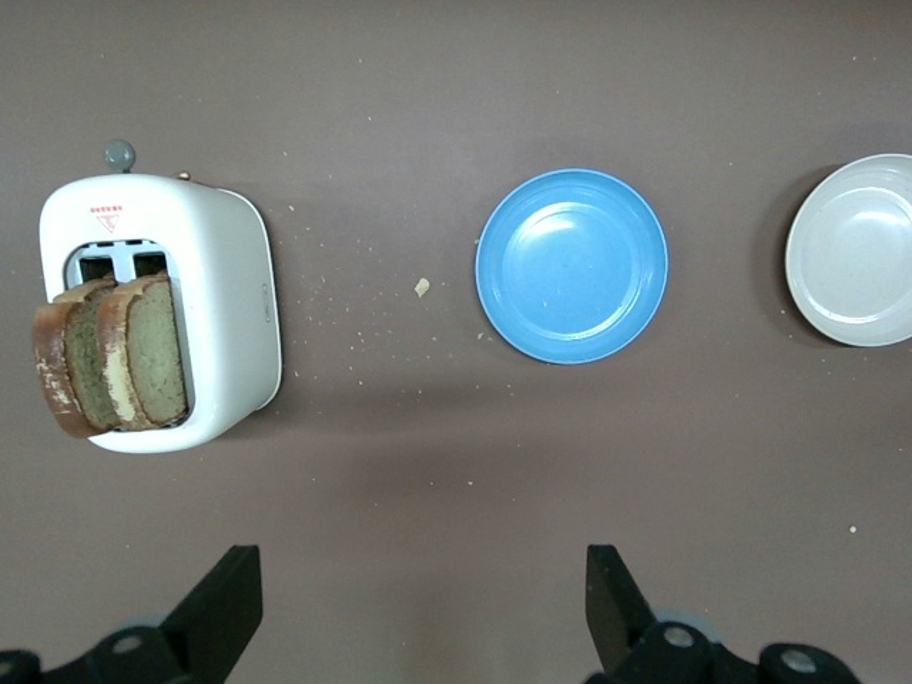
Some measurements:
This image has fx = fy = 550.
(1) Which is nearest the camera out of the bread slice at pixel (67, 362) and the blue plate?
Solution: The bread slice.
(2) Across, is the blue plate bigger than 0.3 m? Reply YES or NO.
Solution: NO.
(3) How far do you reckon the blue plate at pixel (572, 262) is from the bread slice at pixel (67, 362)?
Solution: 0.45 m.
